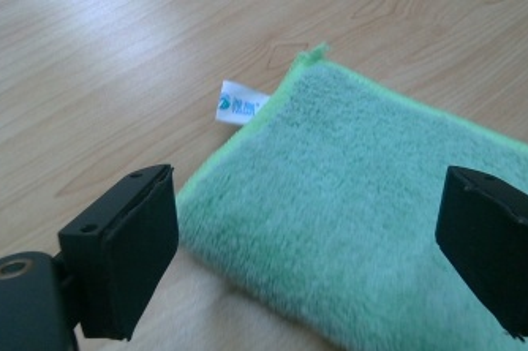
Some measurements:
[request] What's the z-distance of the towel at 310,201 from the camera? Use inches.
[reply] 6 inches
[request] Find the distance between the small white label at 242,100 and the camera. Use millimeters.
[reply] 175 millimeters
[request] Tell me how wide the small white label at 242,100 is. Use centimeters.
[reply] 2 centimeters
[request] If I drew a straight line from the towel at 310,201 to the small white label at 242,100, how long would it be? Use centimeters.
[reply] 6 centimeters
